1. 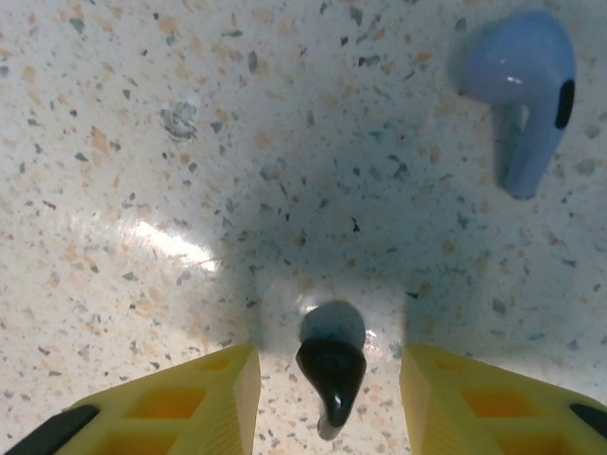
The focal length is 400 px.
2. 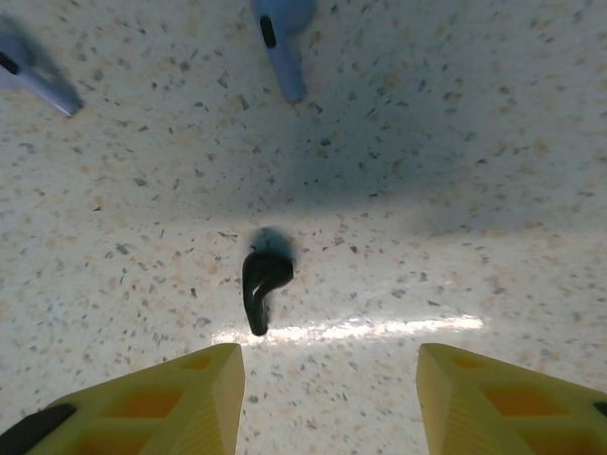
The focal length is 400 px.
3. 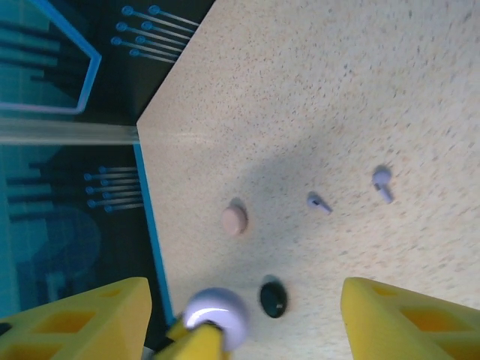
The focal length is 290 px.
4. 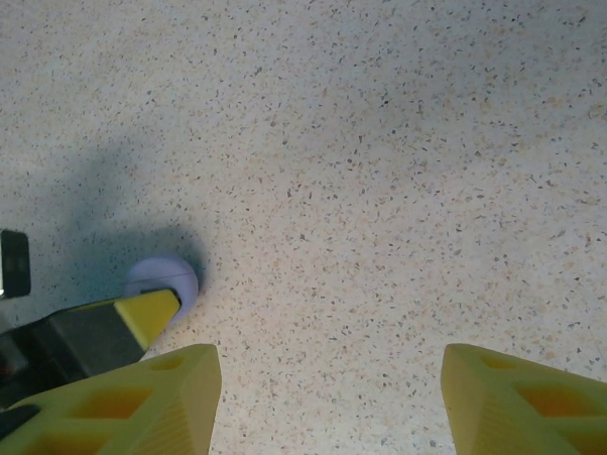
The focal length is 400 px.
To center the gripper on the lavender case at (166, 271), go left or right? left
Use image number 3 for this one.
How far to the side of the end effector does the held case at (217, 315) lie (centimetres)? left by 1.8 centimetres
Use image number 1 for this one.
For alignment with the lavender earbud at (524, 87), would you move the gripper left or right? right
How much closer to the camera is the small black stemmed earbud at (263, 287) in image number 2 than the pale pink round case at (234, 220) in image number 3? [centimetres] 33.9 centimetres
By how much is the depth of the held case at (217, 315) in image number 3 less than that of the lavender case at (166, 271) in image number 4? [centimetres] 7.4 centimetres
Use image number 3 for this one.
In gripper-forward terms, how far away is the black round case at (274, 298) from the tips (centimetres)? 22.2 centimetres
